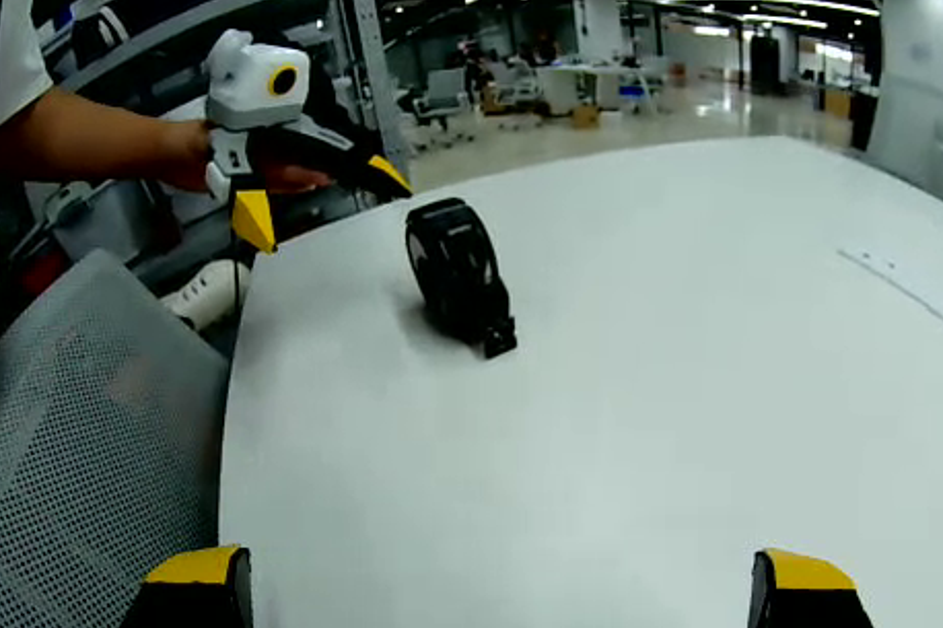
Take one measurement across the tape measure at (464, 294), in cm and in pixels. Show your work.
Real size ≈ 11.4 cm
Opposite edges: (433, 201), (484, 354)
Size in the image = √((484 - 433)² + (354 - 201)²) = 161 px
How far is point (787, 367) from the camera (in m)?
0.236
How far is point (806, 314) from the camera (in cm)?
27.4
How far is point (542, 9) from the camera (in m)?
4.754
